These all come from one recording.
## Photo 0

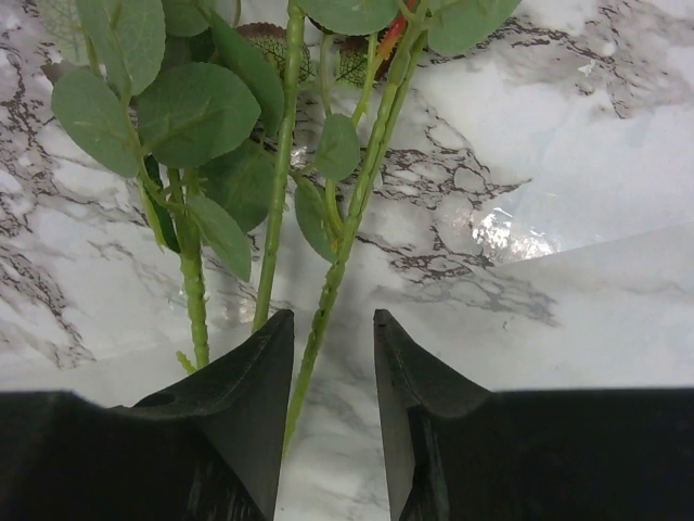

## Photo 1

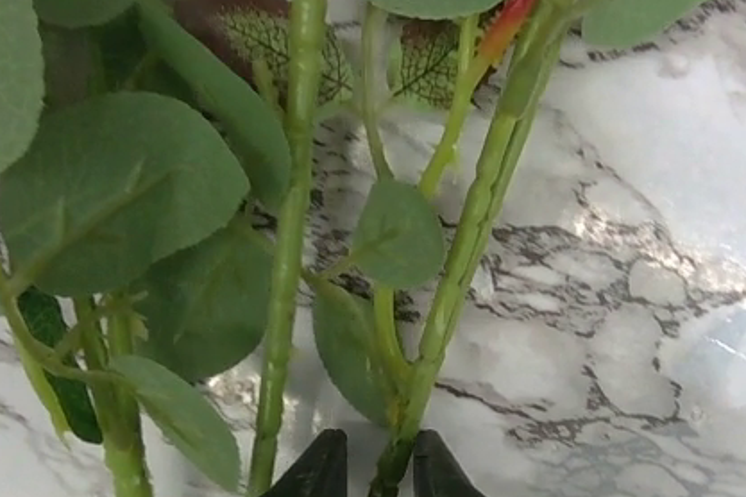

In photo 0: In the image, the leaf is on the left.
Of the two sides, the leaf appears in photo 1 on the left.
